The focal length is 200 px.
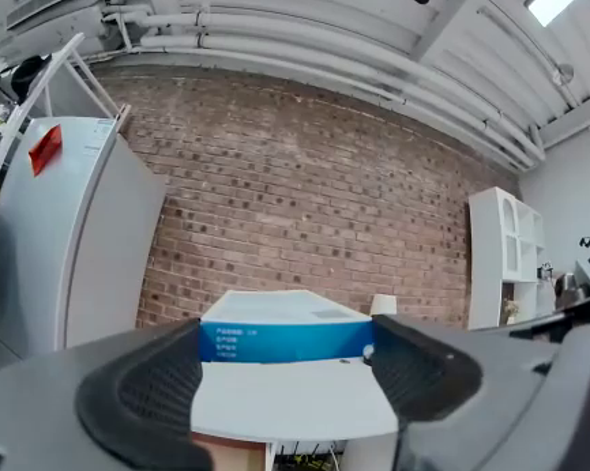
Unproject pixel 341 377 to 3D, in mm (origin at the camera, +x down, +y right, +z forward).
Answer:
(644, 209, 823)

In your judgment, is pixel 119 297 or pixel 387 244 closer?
pixel 119 297

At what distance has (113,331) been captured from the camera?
0.675m

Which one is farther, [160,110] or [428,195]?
[428,195]

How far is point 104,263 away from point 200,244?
506mm

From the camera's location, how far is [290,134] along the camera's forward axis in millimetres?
1261

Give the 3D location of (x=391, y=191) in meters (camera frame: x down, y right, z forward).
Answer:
(-0.304, 0.678, 1.342)

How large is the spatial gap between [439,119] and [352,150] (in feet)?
3.063

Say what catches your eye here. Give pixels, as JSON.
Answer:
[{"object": "box", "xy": [282, 334]}]

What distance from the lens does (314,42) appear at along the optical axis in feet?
3.722

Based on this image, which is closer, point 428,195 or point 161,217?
point 161,217

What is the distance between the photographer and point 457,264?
1368mm

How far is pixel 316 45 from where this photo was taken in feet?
3.796

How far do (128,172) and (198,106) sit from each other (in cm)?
83.3

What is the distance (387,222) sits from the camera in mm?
1294

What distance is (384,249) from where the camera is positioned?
49.59 inches

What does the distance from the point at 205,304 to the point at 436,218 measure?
166.6 centimetres

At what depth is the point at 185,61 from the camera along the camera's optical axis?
1.194 meters
